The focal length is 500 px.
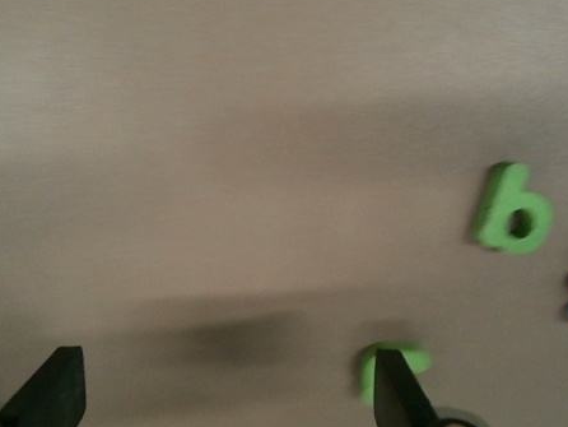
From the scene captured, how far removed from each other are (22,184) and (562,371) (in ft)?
0.748

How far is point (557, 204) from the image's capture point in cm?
19.6

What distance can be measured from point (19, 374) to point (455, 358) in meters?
0.176

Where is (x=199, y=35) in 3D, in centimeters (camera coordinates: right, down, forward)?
(-3.1, -6.5, 17.5)

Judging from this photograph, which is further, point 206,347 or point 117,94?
point 206,347

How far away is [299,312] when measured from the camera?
198mm

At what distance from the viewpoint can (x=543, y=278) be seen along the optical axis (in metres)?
0.202

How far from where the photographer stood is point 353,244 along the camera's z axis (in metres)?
0.194

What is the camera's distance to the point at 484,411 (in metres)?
0.211

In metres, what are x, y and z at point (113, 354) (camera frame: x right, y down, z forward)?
(-0.068, 0.056, 0.196)

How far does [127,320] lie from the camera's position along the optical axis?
0.194m

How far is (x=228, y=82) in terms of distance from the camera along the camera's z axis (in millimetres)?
179

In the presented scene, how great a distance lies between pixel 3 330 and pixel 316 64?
0.523 feet

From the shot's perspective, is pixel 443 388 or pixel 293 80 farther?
pixel 443 388

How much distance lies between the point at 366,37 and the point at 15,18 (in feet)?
0.418

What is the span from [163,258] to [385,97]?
104 mm

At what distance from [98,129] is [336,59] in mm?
92

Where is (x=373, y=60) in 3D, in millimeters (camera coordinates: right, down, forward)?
(33, -56, 181)

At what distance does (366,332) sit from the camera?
0.201m

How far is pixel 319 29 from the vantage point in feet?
0.582

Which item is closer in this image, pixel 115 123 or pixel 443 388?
pixel 115 123
